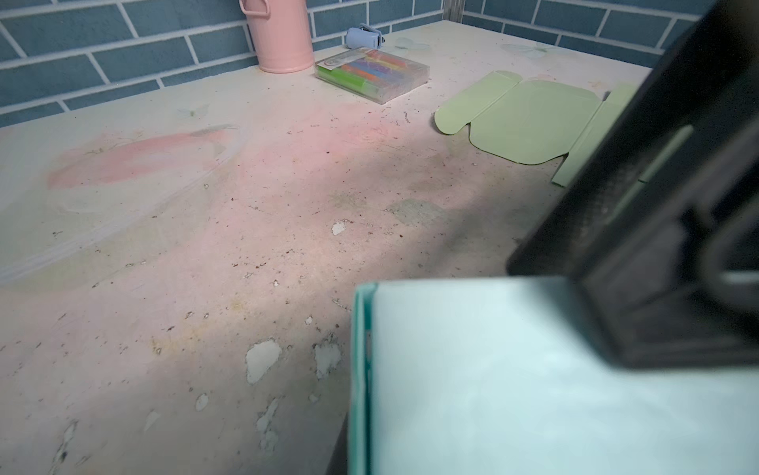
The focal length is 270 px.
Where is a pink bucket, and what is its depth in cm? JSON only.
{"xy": [278, 18], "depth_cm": 37.9}
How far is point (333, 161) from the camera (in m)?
0.266
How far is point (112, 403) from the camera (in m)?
0.135
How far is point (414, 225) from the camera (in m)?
0.207
